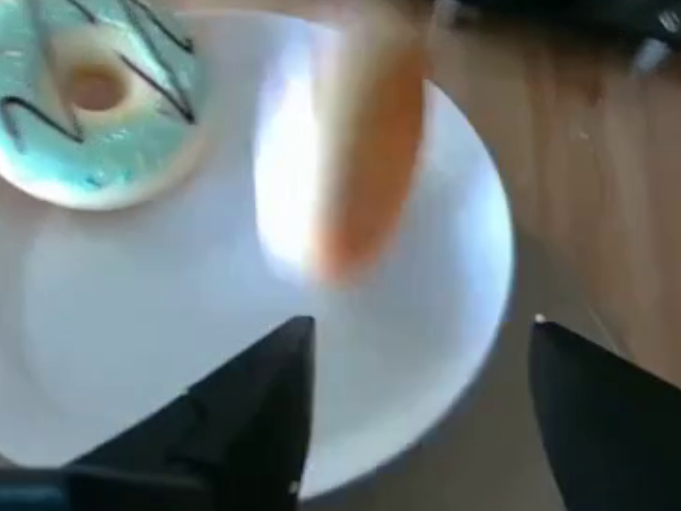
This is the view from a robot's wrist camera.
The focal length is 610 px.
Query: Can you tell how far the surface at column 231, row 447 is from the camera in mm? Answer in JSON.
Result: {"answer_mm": 63}
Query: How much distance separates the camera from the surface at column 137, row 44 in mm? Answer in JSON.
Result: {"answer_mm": 231}
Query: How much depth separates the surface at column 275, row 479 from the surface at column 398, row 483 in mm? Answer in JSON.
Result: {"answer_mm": 117}
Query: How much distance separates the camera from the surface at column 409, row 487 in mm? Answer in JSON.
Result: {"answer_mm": 194}
